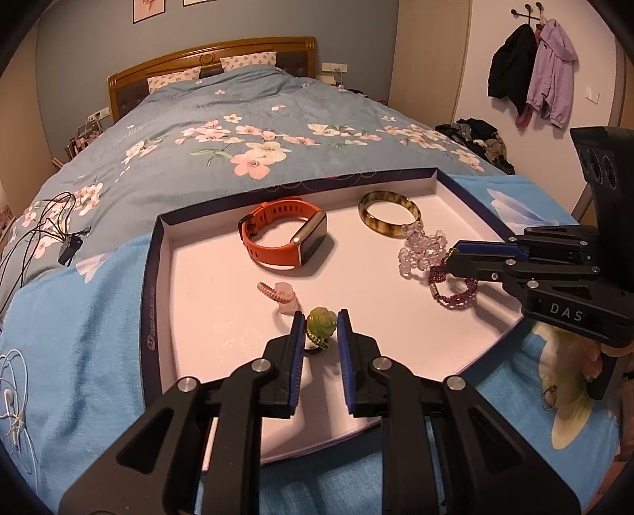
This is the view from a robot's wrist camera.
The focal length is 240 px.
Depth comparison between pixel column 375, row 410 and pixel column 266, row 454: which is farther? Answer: pixel column 266, row 454
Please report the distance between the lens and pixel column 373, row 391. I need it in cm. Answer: 7.1 centimetres
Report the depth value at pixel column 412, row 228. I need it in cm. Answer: 19.4 centimetres
